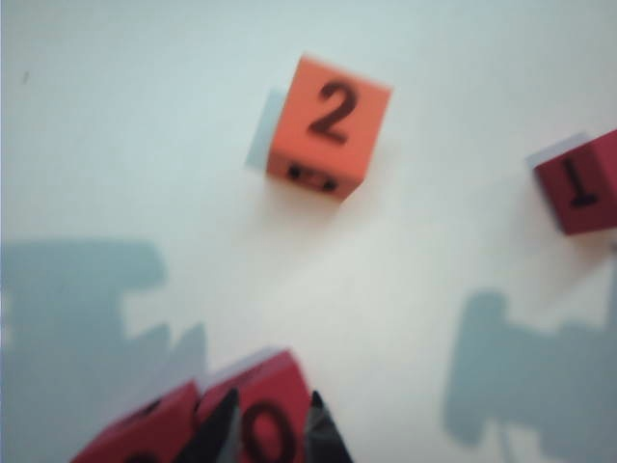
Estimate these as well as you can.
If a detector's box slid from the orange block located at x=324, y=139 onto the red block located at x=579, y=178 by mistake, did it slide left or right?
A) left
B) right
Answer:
B) right
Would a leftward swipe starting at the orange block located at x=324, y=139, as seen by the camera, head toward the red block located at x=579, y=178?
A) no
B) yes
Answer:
A) no
